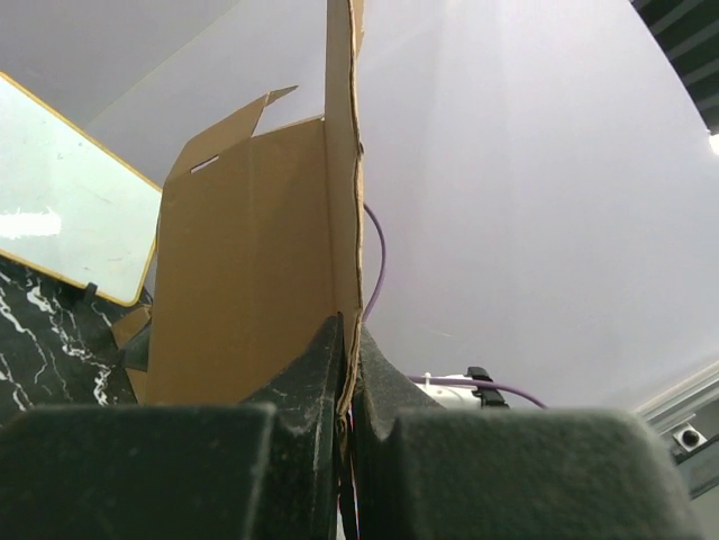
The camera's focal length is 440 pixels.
Relative to the camera, pixel (90,345) sits at a depth of 595 mm.
Measured in 3D, the distance from pixel (688,54) to pixel (582,179) is 2231 mm.
Pixel (374,352) has a depth from the camera of 109 mm.
The distance from pixel (149,460) to pixel (374,352) is 81 mm.
Measured point to point, pixel (26,119) and pixel (90,345) are 304 mm apart.
The depth at pixel (149,460) is 31 mm.
Between pixel (26,119) and pixel (688,54), the greater distance from the camera belongs to pixel (688,54).
